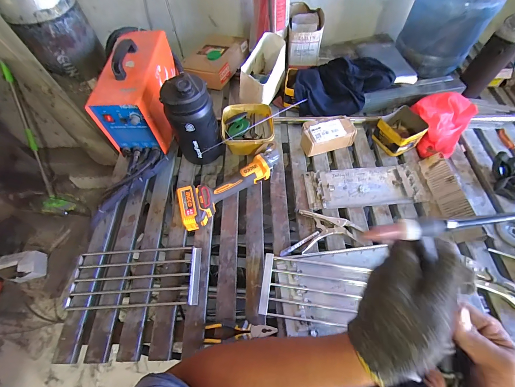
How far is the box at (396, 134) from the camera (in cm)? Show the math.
Edges: (418, 114), (382, 150)
Physical size ≈ 17.0 cm
Size in the image = √((418 − 382)² + (150 − 114)²) = 51 px
Focal length ≈ 250 px
Depth = focal length × physical size / size in the image = 250 × 17.0 / 51 = 83.3 cm
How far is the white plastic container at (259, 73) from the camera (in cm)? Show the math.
Edges: (266, 32), (261, 103)
Physical size ≈ 25.8 cm
Size in the image = √((266 − 261)² + (103 − 32)²) = 71 px
Depth = focal length × physical size / size in the image = 250 × 25.8 / 71 = 90.8 cm
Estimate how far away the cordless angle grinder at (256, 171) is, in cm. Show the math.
Edges: (179, 209), (279, 158)
Physical size ≈ 34.4 cm
Size in the image = √((279 − 179)² + (209 − 158)²) = 112 px
Depth = focal length × physical size / size in the image = 250 × 34.4 / 112 = 76.8 cm
